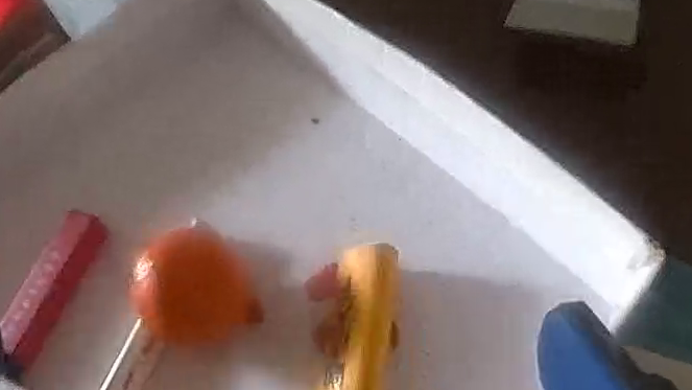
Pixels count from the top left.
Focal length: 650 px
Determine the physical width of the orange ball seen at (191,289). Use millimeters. Approx. 40 millimeters.
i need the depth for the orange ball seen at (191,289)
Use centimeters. Approx. 20.5 centimeters.
